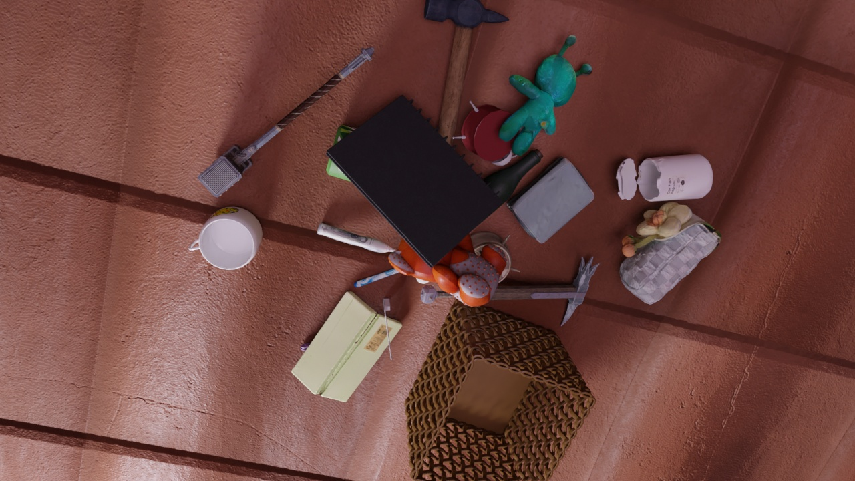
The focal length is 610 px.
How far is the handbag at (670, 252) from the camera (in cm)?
105.7
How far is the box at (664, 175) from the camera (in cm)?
103.2
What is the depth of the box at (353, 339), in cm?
109.9
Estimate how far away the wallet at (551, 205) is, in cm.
104.2
